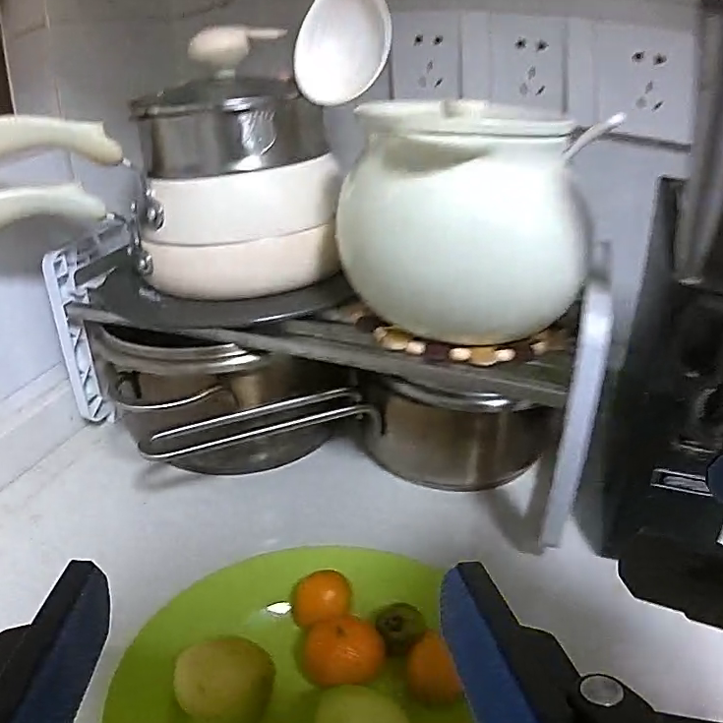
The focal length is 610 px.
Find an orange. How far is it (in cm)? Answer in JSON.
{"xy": [343, 650], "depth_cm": 27.7}
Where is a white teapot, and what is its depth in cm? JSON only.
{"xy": [458, 215], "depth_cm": 27.5}
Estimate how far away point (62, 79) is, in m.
0.426
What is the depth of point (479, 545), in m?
0.375
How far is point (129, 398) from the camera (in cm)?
43.8
